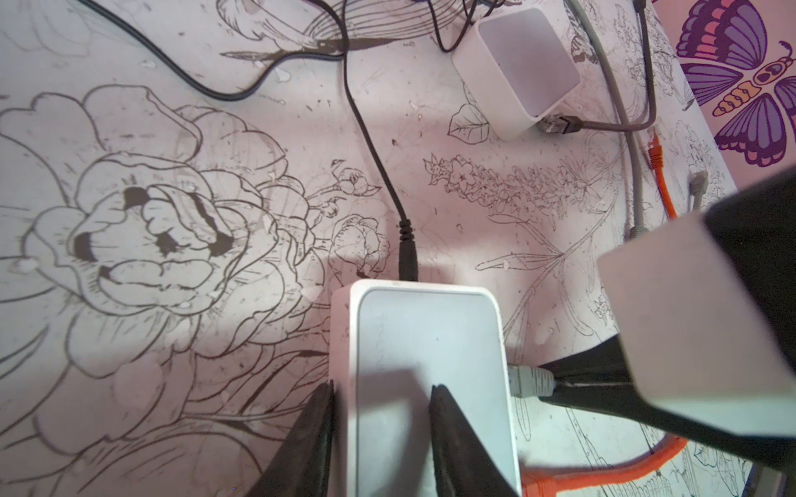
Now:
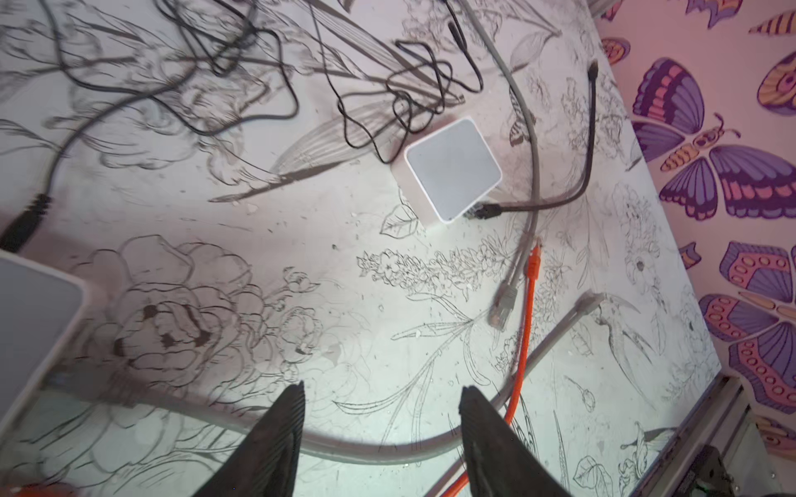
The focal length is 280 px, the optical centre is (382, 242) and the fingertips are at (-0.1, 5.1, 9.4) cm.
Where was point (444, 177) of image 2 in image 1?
[522, 66]
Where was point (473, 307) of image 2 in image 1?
[562, 238]
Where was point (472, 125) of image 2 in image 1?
[543, 16]
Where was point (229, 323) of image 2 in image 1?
[260, 227]
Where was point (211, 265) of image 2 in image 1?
[228, 142]
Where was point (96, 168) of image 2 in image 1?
out of view
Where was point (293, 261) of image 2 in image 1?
[343, 153]
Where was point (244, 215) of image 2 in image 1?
[273, 82]
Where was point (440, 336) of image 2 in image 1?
[531, 271]
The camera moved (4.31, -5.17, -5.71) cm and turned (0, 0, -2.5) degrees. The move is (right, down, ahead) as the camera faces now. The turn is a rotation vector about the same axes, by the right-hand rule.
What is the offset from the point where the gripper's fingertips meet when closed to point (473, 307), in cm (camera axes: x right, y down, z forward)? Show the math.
In image 1: (562, 238)
Lens distortion: small
Corrected for the turn = (562, 238) rotated by (0, 0, 2.5) degrees = (562, 246)
Shift in x = 562 - 473 = 89 px
Pixels from centre = 562 - 382 = 180 px
Depth = (focal length * move right - pixels from centre * move ahead) / shift = (280 * 4.31 - 180 * (-5.71)) / 89 = (1206.8 - (-1027.8)) / 89 = 2234.6 / 89 = 25.1 cm
Right of the camera ≈ 8.2 cm
Down from the camera ≈ 5.4 cm
Offset = (right, down, depth) - fingertips = (8.2, 5.4, 25.1) - (-0.1, 5.1, 9.4) = (8.3, 0.3, 15.7) cm
Would closing now pinch that exact spot? no
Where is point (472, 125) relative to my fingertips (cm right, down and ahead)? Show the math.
In image 1: (543, 16)
Lens distortion: small
Corrected for the turn = (543, 16) rotated by (0, 0, 2.5) degrees = (553, 23)
Shift in y = 23 - 125 = -102 px
Pixels from centre = 23 - 242 = -219 px
Depth = (focal length * move down - pixels from centre * move ahead) / shift = (280 * (-5.17) - (-219) * (-5.71)) / (-102) = (-1447.6 - 1250.49) / (-102) = -2698.09 / (-102) = 26.5 cm
Right of the camera ≈ 8.6 cm
Down from the camera ≈ -10.4 cm
Offset = (right, down, depth) - fingertips = (8.6, -10.4, 26.5) - (-0.1, 5.1, 9.4) = (8.7, -15.5, 17.1) cm
Would closing now pinch that exact spot? no
